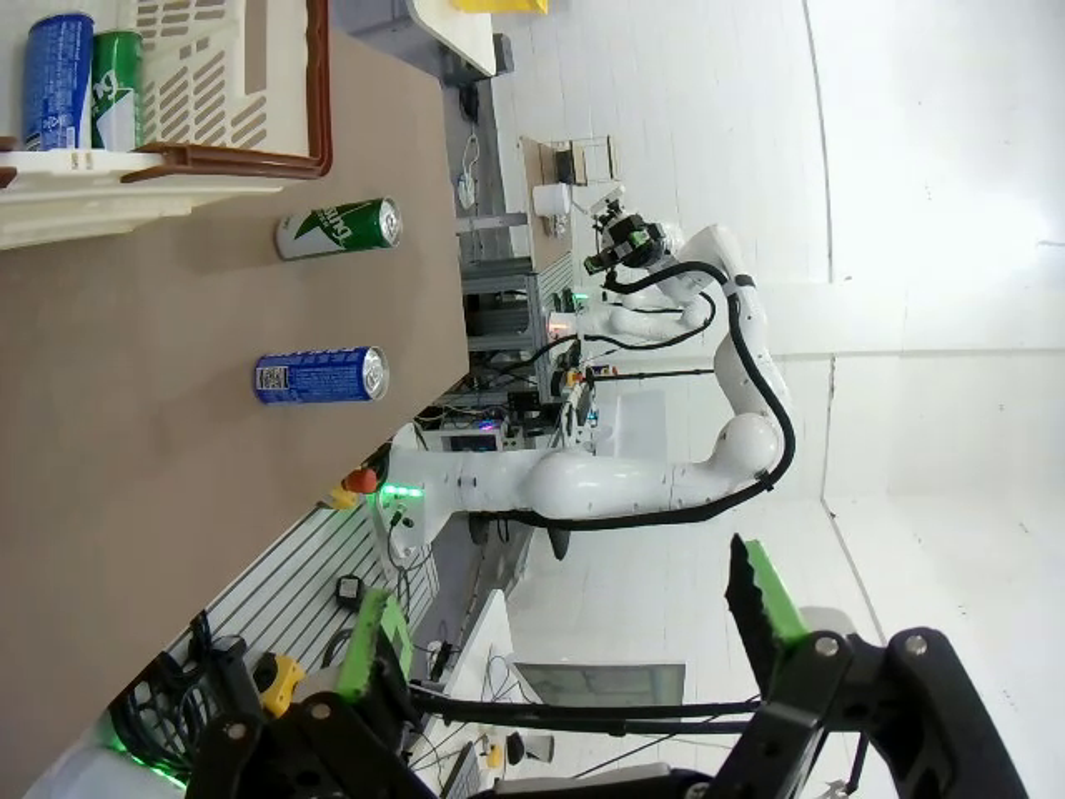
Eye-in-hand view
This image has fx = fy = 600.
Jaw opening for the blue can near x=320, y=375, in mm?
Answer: Approximately 48 millimetres.
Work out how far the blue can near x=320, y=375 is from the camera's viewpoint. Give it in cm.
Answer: It's 55 centimetres away.
